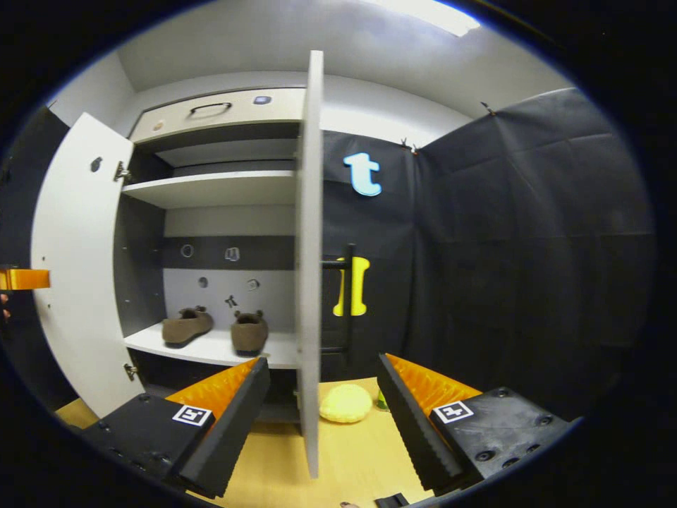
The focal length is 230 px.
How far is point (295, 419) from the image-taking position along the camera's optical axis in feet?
1.304

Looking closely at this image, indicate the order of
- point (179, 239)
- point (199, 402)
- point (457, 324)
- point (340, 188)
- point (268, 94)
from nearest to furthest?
point (199, 402) < point (268, 94) < point (179, 239) < point (457, 324) < point (340, 188)

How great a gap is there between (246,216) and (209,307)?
0.367 m

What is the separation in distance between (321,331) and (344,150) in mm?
1067

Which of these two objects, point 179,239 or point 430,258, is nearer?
point 179,239

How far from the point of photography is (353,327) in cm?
106.3

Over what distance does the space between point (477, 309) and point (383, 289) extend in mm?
486

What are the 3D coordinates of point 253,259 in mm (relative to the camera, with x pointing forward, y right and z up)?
(670, -267, -18)

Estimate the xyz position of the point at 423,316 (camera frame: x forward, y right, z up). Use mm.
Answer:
(1074, 449, -364)

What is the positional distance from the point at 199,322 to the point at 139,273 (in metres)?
0.253

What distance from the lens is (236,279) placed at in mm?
655

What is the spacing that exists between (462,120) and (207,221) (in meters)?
2.220

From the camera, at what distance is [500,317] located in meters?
0.649

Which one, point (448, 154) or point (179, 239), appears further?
point (448, 154)

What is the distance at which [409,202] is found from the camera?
1.161 metres

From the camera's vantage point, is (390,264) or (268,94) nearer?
(268,94)

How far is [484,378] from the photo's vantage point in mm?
624

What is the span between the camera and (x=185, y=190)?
0.466m

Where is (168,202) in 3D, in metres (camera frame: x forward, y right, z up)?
(0.542, -0.530, 0.190)

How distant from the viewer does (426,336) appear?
1.042 m

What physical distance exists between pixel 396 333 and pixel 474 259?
0.600m

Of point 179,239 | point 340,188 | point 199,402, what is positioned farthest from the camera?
point 340,188

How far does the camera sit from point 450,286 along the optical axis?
92.9 cm
